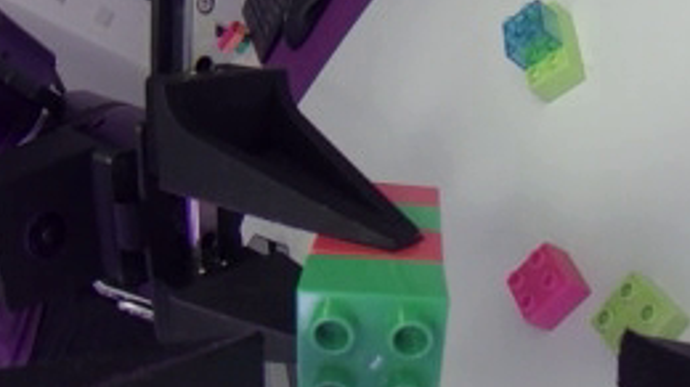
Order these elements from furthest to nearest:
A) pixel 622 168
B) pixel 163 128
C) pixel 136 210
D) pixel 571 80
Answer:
pixel 571 80 > pixel 622 168 > pixel 136 210 > pixel 163 128

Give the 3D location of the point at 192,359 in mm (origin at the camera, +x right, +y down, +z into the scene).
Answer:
(-23, 24, 86)

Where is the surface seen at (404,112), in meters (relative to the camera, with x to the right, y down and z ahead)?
(0.051, -0.070, 0.518)

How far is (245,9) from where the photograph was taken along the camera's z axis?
4.368ft

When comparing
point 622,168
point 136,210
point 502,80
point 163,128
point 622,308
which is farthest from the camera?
point 502,80

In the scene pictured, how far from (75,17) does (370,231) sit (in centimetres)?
264.5

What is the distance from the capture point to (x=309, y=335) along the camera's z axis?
0.394 ft

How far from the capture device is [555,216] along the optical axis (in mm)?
321

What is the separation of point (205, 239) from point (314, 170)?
52 mm

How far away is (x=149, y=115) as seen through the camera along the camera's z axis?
0.576 ft

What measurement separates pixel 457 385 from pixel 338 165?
0.214m

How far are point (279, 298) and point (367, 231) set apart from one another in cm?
5.8

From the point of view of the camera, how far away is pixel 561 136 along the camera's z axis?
341mm

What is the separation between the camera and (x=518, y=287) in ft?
0.967

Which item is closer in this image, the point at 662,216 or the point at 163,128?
the point at 163,128

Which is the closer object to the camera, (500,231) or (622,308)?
(622,308)

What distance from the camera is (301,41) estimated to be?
0.858 metres

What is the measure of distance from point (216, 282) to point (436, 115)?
31.0 centimetres

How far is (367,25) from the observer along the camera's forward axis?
0.682 meters

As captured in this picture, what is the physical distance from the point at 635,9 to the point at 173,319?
0.307 m

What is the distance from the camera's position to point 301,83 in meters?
0.793

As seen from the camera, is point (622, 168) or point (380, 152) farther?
point (380, 152)

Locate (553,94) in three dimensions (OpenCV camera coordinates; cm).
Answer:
(12.7, -6.2, 35.4)
